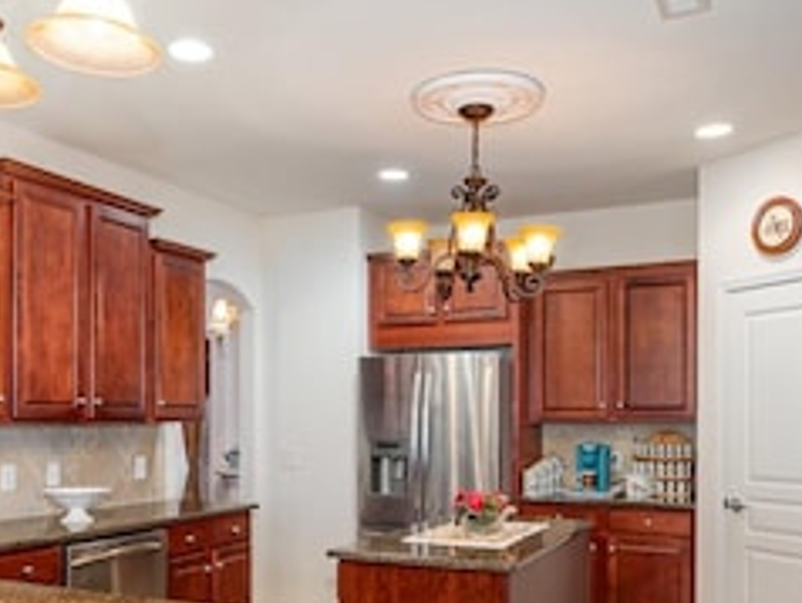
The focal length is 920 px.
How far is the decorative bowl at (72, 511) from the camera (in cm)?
426.6
